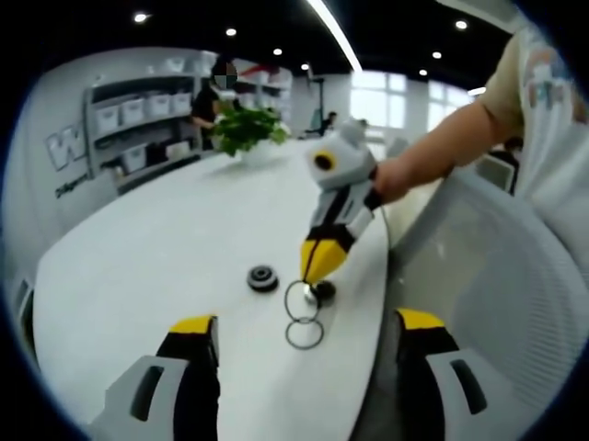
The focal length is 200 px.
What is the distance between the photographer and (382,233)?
375 mm

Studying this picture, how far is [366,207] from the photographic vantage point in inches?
7.92

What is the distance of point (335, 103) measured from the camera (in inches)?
167.25

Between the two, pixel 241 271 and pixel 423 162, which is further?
pixel 241 271

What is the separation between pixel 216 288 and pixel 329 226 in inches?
7.38

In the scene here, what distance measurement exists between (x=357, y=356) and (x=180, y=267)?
12.14 inches

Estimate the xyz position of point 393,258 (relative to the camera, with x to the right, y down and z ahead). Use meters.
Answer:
(0.167, 0.060, 0.327)

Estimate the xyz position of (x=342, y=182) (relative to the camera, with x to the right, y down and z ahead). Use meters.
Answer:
(0.050, -0.053, 0.232)

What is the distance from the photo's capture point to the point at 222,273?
0.287m

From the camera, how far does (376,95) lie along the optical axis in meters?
3.797

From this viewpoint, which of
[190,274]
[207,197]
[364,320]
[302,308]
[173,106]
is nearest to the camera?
[364,320]

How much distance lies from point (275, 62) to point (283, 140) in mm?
4329

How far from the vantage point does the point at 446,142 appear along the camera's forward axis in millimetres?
208

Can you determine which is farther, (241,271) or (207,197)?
(207,197)

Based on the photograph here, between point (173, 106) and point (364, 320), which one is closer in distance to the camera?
point (364, 320)

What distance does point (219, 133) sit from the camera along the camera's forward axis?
74.3 cm

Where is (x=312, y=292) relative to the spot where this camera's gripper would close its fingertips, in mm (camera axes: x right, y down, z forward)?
(10, 25, 119)

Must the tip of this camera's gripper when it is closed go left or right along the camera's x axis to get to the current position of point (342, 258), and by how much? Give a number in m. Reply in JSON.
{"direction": "right", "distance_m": 0.038}

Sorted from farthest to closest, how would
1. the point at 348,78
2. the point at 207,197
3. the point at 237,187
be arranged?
1. the point at 348,78
2. the point at 237,187
3. the point at 207,197

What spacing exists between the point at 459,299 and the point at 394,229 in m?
0.245

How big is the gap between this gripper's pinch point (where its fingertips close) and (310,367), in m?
0.104

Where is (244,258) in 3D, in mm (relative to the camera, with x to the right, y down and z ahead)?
(-98, 56, 319)

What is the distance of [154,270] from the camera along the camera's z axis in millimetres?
282

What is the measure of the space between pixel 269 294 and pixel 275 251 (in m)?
0.095

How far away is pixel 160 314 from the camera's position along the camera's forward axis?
0.675 ft

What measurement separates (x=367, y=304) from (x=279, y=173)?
0.638 metres

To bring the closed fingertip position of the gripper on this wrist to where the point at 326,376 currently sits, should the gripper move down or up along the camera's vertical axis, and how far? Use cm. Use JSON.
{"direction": "down", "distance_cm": 9.7}
